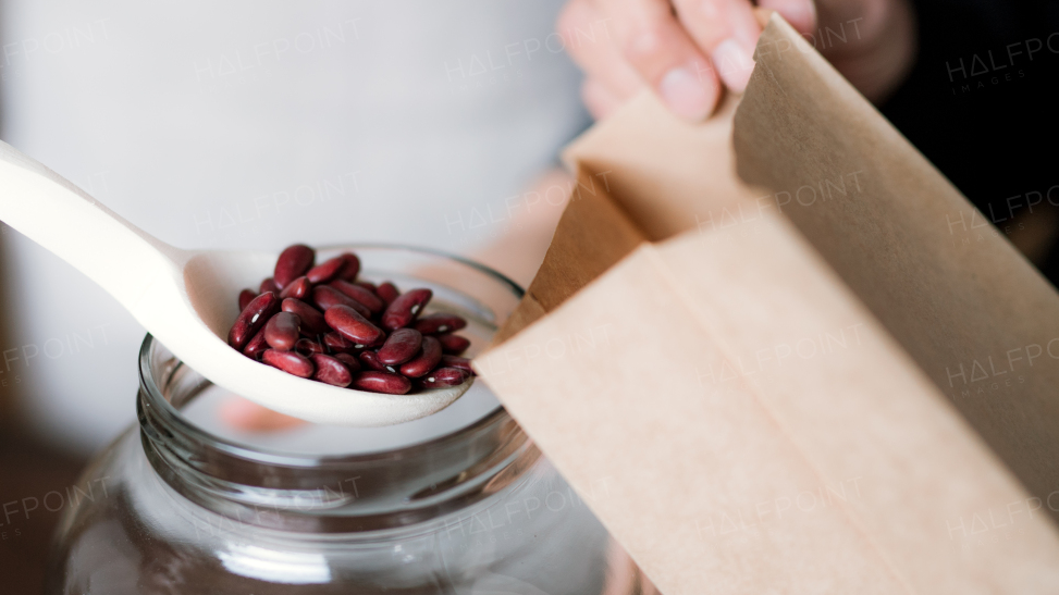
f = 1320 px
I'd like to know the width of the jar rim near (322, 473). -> 9.3 cm.
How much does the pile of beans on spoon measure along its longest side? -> 6.4 cm.
